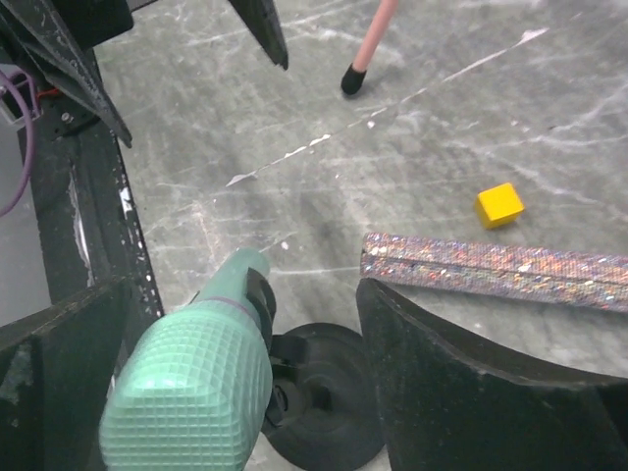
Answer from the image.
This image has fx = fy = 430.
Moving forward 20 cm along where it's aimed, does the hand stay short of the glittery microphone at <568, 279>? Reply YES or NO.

NO

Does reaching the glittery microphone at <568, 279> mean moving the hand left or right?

right

